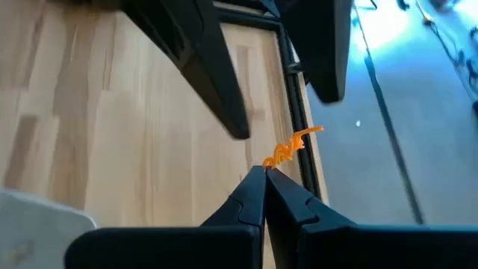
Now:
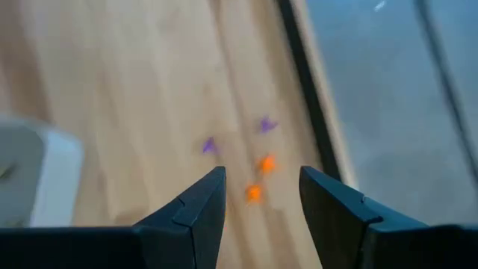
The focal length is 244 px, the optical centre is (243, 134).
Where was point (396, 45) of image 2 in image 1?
[370, 159]
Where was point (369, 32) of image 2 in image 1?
[348, 144]
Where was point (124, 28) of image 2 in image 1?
[171, 131]
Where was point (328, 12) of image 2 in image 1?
[315, 120]
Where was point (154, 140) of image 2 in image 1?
hidden
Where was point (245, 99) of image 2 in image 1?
hidden
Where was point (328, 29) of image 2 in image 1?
hidden
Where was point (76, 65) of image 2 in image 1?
[122, 155]
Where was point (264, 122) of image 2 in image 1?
hidden
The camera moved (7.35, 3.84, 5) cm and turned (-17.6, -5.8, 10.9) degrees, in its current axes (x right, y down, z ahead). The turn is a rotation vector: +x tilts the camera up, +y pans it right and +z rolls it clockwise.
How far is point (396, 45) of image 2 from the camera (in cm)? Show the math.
In image 1: (370, 159)
Lens distortion: small
Corrected for the turn = (370, 159) rotated by (17.6, 5.8, -10.9) degrees = (403, 53)
Parallax in y = 53 − 45 = 8 px, too small to triangulate
Depth by eye ≈ 141.5 cm
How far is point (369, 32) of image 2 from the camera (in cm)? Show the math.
In image 1: (348, 144)
Lens distortion: small
Corrected for the turn = (348, 144) rotated by (17.6, 5.8, -10.9) degrees = (377, 41)
Parallax in y = 41 − 32 = 9 px, too small to triangulate
Depth by eye ≈ 139.5 cm
